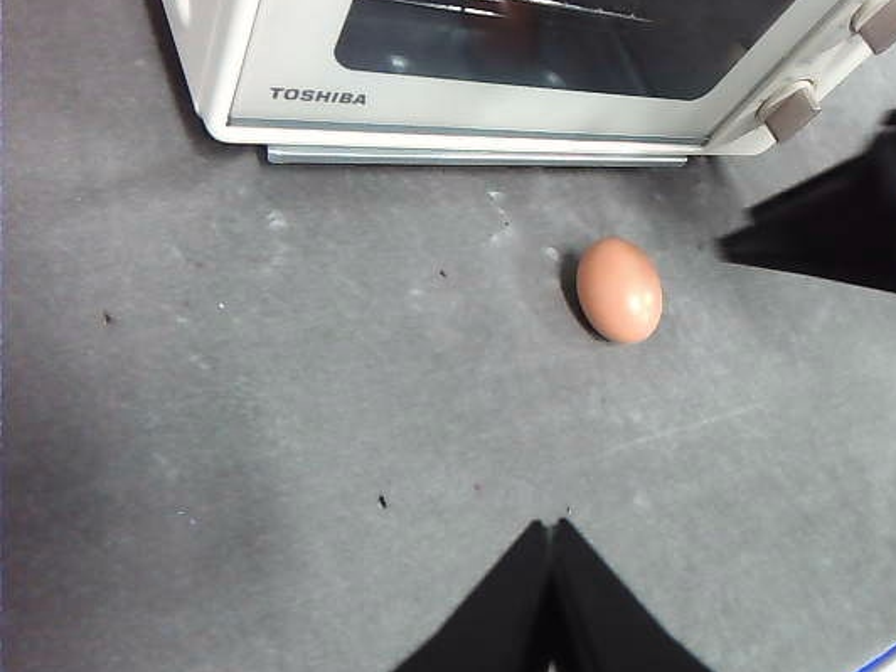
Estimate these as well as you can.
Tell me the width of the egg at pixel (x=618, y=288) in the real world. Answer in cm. 4.5
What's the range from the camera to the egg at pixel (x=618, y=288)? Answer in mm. 395
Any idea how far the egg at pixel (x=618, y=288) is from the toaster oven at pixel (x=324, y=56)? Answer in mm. 177
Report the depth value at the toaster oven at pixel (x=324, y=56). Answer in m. 0.294
